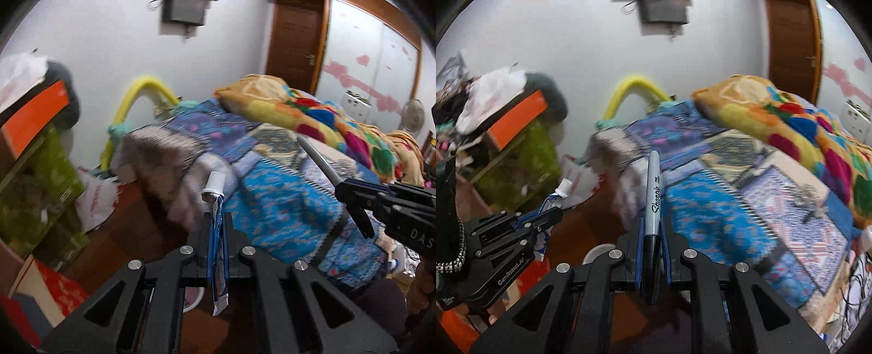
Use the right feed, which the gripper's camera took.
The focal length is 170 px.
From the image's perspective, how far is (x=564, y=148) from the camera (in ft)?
3.554

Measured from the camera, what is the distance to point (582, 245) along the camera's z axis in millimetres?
797

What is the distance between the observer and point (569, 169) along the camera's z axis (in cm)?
91.0

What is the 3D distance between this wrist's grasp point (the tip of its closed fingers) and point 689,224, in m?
0.228

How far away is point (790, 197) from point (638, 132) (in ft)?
1.526

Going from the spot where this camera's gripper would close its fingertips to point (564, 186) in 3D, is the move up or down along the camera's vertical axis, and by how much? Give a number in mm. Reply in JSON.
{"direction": "up", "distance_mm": 30}

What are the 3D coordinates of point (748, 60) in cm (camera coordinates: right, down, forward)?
(137.5, -166.2, 156.5)

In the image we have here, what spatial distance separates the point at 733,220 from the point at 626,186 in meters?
0.268

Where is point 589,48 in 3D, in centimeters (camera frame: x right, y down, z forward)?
(-37.8, -83.7, 77.4)

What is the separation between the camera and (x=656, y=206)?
120 mm

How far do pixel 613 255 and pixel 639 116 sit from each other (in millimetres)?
1333

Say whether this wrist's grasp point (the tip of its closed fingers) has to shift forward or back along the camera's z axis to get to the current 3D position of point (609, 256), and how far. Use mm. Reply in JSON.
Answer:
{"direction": "back", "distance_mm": 57}

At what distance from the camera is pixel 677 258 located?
0.247 ft

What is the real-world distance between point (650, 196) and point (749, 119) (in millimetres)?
577

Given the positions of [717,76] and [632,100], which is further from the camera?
[717,76]

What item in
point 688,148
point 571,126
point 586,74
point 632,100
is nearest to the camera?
point 688,148

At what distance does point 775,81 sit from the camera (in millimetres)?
1746

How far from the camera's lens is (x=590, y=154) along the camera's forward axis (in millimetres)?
645

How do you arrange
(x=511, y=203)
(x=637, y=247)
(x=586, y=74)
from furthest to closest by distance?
(x=586, y=74)
(x=511, y=203)
(x=637, y=247)

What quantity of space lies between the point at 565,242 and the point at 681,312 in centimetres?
69.1

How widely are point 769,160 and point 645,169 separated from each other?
353 mm

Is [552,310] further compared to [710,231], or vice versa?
[710,231]

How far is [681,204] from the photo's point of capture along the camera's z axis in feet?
1.146

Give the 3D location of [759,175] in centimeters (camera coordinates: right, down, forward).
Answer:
(27.7, -1.1, 35.6)

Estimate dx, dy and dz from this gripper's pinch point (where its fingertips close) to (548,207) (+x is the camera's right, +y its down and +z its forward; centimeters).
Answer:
(-12.4, -0.2, 4.9)

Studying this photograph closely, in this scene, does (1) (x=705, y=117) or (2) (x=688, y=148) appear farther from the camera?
(1) (x=705, y=117)

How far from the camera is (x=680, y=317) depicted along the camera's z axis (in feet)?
1.638
